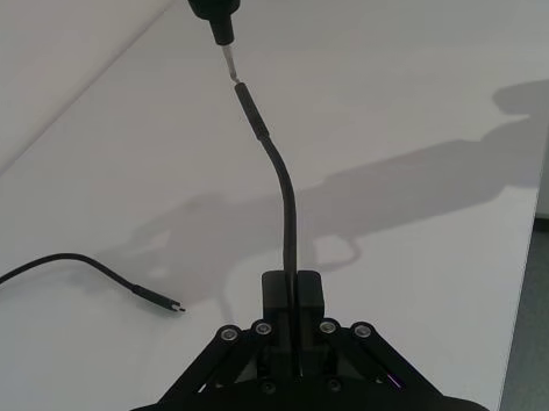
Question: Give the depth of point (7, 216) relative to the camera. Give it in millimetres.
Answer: That's 449 mm.

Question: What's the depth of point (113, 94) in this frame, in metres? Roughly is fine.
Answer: It's 0.62 m away.

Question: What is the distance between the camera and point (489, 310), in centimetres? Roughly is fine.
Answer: 27 cm or so.

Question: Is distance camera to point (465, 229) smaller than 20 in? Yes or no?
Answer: Yes

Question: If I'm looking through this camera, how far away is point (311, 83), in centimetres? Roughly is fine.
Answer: Close to 51 cm.

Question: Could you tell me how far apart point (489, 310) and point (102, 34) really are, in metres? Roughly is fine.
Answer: Just about 0.61 m.

